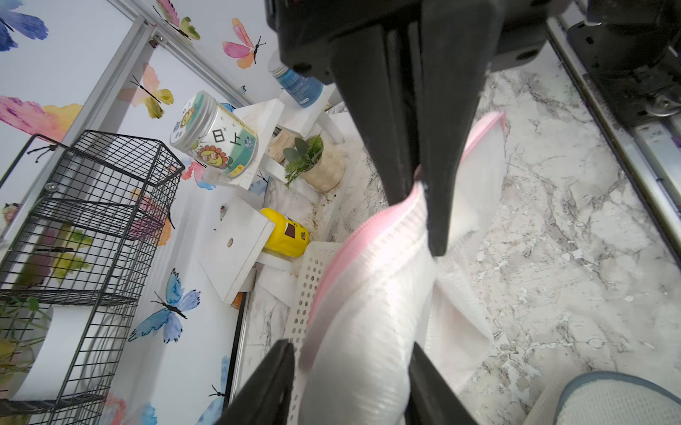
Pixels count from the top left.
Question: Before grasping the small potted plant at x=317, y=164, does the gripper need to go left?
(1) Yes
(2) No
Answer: (1)

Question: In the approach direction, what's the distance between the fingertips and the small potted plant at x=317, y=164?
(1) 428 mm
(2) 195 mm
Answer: (1)

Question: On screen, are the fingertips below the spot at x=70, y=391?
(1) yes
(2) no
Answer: (2)

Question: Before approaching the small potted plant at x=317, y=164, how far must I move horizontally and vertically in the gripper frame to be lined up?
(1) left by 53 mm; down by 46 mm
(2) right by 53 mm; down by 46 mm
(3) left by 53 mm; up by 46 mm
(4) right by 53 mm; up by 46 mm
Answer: (1)

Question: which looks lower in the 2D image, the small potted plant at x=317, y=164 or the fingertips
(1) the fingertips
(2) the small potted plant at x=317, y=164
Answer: (1)

